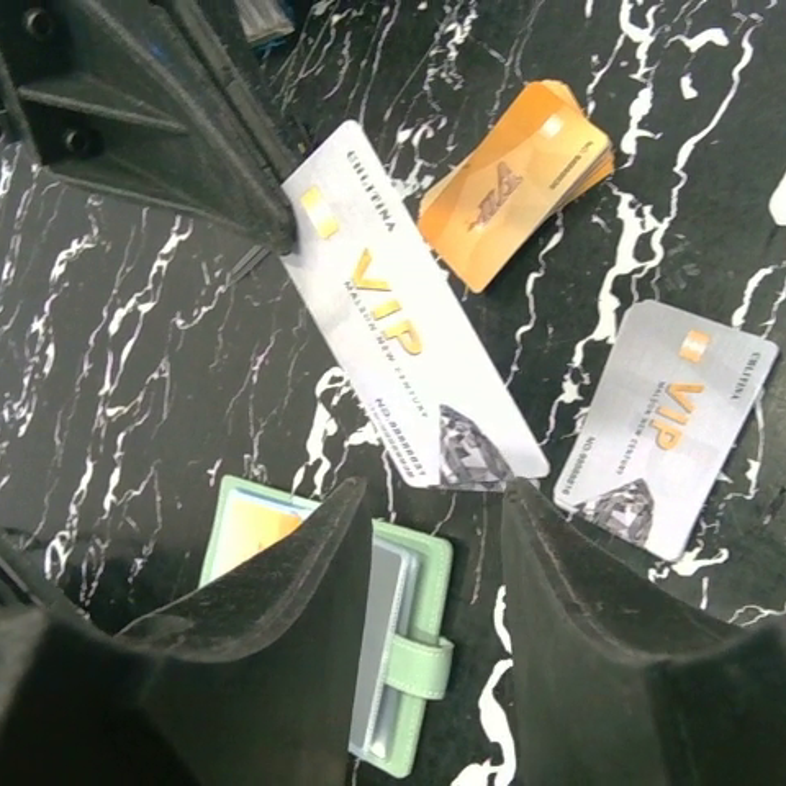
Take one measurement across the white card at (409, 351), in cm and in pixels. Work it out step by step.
True size ≈ 8.6 cm
Endpoints: (306, 163), (485, 488)
Size in pixels = √((485 − 306)² + (488 − 163)²) = 371 px
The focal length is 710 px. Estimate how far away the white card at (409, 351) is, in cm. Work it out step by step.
Distance from the camera = focal length × true size ÷ size in pixels = 710 × 8.6 ÷ 371 = 16.5 cm
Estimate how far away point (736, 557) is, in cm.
24.9
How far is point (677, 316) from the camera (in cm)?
26.7
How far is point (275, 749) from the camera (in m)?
0.087
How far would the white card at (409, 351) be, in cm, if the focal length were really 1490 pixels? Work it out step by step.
Distance from the camera = focal length × true size ÷ size in pixels = 1490 × 8.6 ÷ 371 = 34.5 cm
